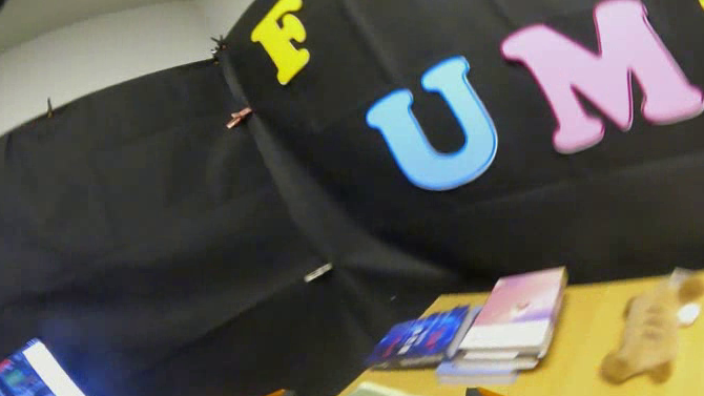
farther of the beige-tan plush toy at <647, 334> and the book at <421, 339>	The book
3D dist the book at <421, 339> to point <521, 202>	16.8 inches
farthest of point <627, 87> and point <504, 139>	Point <504, 139>
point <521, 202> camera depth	28.9 inches
